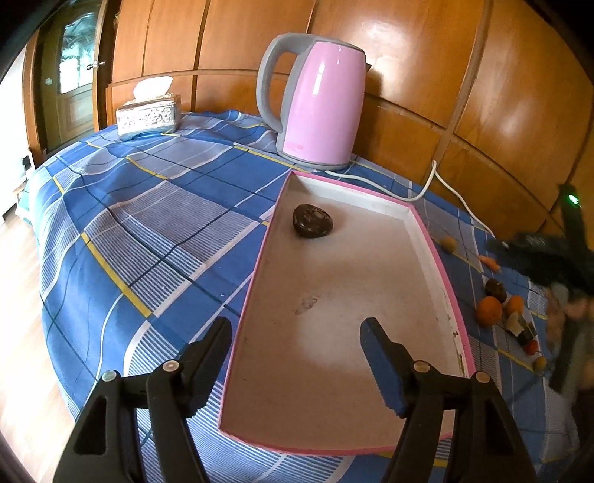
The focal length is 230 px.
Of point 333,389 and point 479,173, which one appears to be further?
point 479,173

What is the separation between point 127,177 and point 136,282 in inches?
9.22

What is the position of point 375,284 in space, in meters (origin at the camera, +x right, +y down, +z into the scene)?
(0.079, 0.025, 0.212)

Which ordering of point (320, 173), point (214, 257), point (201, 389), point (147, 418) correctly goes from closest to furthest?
1. point (201, 389)
2. point (147, 418)
3. point (214, 257)
4. point (320, 173)

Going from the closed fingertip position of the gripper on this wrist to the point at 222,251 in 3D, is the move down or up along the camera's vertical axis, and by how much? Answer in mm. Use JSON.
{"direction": "up", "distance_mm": 42}

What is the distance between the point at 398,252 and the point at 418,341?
0.382ft

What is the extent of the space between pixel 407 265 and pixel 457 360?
4.97 inches

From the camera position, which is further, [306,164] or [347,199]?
[306,164]

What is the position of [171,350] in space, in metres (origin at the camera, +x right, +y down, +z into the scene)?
(-0.086, 0.064, 0.133)

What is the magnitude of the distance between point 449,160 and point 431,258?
1.160 feet

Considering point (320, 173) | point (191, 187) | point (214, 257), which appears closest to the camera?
point (214, 257)

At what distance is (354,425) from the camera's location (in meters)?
0.119

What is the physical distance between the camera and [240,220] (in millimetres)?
246

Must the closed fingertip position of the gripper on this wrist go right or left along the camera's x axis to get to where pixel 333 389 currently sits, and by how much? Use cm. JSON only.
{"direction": "right", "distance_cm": 2.6}

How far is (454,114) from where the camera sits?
13.25 inches

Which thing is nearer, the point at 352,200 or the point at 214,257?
the point at 214,257

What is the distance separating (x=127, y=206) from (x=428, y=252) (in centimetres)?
37.7

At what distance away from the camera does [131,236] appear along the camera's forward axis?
19.5 centimetres

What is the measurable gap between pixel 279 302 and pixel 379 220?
7.71 inches

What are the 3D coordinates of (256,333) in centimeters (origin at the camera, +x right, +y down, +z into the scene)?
(-2.7, 5.3, 15.6)

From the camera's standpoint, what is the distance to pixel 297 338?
0.524 ft

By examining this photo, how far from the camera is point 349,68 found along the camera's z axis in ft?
0.847

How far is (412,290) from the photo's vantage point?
0.710 feet

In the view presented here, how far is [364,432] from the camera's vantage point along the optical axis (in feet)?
0.377

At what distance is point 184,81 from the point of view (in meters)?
0.537

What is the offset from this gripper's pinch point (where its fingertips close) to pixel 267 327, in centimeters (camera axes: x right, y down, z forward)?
(-2.0, 1.6, 3.1)

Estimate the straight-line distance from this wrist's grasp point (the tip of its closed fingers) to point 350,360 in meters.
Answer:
0.062
